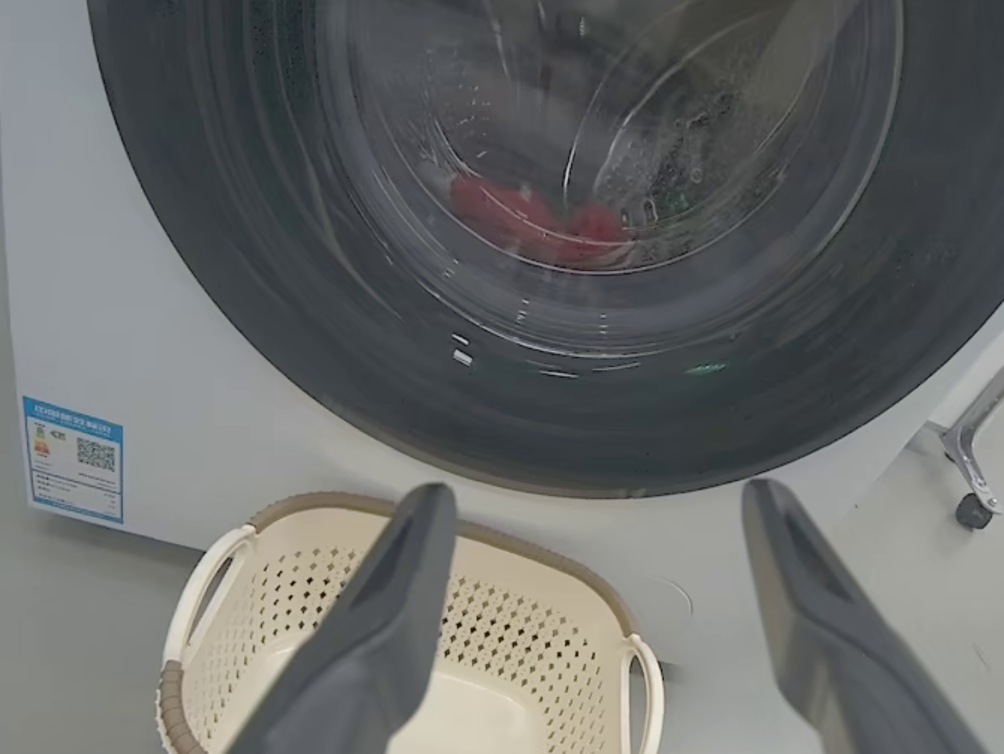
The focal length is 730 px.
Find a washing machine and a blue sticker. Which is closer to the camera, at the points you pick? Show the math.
Washing machine: at (562, 162), depth ≈ 41.6 cm
Blue sticker: at (77, 444), depth ≈ 48.3 cm
Compare the depths: 41.6 < 48.3
Closer: washing machine
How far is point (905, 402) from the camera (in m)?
0.457
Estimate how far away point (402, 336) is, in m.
0.419
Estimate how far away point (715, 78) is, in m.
0.389
